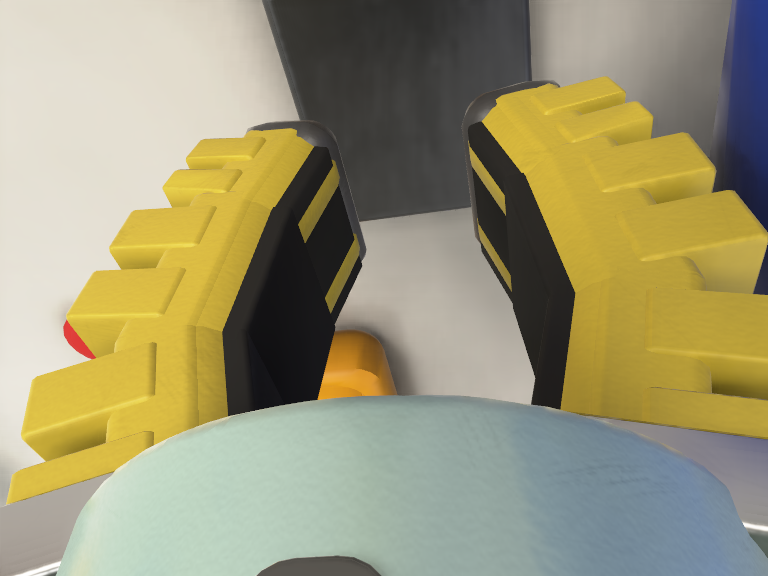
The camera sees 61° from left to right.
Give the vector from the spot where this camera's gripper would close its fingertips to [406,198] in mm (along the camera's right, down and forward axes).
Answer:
(1, -10, 57)

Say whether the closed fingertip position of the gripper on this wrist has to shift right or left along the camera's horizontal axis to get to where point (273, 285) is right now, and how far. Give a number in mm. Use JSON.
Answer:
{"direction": "left", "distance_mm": 20}

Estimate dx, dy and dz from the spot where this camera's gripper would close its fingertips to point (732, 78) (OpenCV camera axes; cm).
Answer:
(3.9, -1.3, -3.5)

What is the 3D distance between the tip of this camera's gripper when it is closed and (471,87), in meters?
0.049

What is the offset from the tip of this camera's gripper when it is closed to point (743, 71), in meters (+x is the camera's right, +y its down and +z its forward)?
(0.039, -0.013, -0.037)

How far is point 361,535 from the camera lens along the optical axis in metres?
0.040

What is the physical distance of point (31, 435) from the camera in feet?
0.244

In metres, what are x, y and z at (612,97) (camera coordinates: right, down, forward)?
(0.035, -0.030, 0.102)

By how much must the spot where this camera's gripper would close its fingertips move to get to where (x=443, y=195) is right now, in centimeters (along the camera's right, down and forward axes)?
(1.1, -1.1, 5.6)

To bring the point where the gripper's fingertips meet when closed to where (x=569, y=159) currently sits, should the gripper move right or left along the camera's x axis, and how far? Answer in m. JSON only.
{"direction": "right", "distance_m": 0.021}

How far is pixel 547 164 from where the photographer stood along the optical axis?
9.3cm

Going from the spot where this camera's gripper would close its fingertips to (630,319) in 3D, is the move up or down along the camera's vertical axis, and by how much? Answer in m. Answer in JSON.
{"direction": "down", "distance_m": 0.017}

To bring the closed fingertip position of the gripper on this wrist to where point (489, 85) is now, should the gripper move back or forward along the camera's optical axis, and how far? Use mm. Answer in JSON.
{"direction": "forward", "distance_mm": 33}

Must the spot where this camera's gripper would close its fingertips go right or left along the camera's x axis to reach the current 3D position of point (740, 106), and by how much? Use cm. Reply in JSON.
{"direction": "right", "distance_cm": 4.1}

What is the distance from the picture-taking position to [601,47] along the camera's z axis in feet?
0.504

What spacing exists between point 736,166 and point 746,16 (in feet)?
0.066

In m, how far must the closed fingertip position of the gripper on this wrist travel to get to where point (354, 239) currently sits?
0.014

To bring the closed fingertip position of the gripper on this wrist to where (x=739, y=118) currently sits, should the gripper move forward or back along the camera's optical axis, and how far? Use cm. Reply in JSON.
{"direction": "back", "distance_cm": 3.3}
